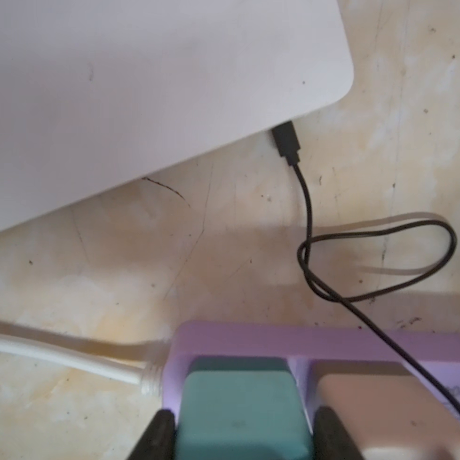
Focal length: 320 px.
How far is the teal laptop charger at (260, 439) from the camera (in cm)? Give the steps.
True span ≈ 3.7 cm
Edges: (175, 438), (311, 440)
Apparent span = √((311 - 175)² + (440 - 438)²) = 136 px
Depth = focal length · true span / apparent span = 320 · 3.7 / 136 = 8.7 cm
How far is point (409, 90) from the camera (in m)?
0.145
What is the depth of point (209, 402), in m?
0.098
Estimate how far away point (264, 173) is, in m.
0.147
